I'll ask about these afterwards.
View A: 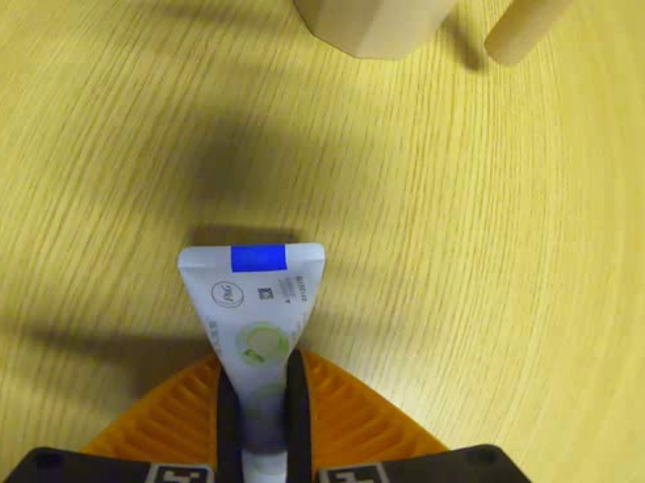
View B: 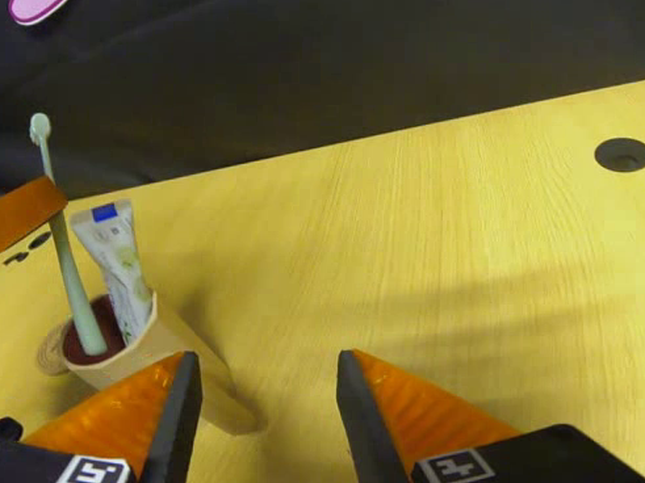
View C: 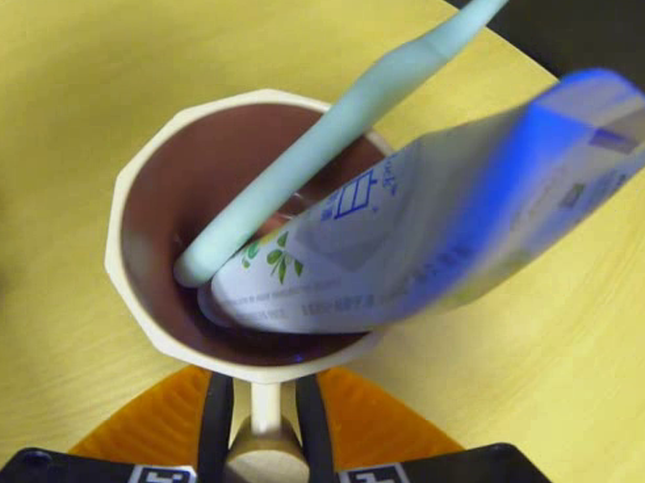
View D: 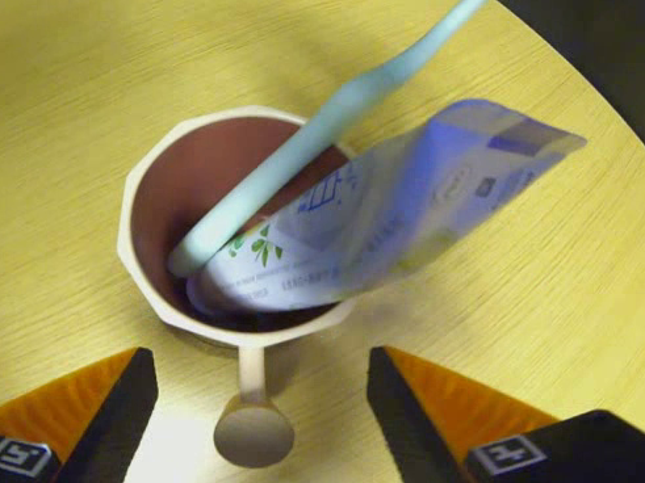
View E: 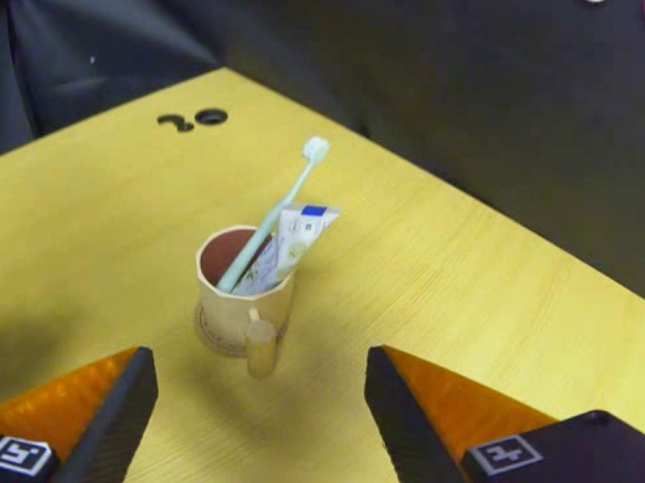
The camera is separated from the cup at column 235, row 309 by 0.32 meters.
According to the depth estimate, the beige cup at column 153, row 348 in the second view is 0.21 meters from the camera.
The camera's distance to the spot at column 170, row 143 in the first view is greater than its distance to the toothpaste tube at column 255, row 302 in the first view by 0.03 meters.
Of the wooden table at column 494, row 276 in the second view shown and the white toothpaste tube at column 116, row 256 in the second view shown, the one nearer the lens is the white toothpaste tube.
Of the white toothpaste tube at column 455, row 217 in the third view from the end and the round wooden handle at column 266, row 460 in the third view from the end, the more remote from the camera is the round wooden handle.
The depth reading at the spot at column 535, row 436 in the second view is 0.08 meters.
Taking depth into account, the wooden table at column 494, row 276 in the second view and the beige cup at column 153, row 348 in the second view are 0.21 meters apart.
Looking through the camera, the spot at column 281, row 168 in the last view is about 0.58 meters away.
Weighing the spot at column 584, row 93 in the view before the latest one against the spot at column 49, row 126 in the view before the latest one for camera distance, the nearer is the spot at column 49, row 126 in the view before the latest one.
